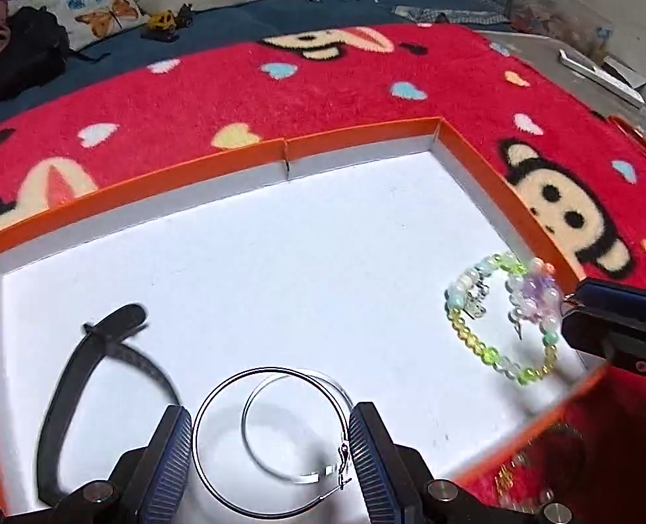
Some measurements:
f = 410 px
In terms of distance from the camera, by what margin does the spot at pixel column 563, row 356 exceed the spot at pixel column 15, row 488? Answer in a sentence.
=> The distance from the camera to the spot at pixel column 563, row 356 minus the distance to the spot at pixel column 15, row 488 comes out to 8.3 cm.
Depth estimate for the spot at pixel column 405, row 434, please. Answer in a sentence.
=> The estimated depth of the spot at pixel column 405, row 434 from the camera is 16.6 cm.
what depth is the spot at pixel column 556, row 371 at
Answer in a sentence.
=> In camera coordinates, the spot at pixel column 556, row 371 has a depth of 19.2 cm.
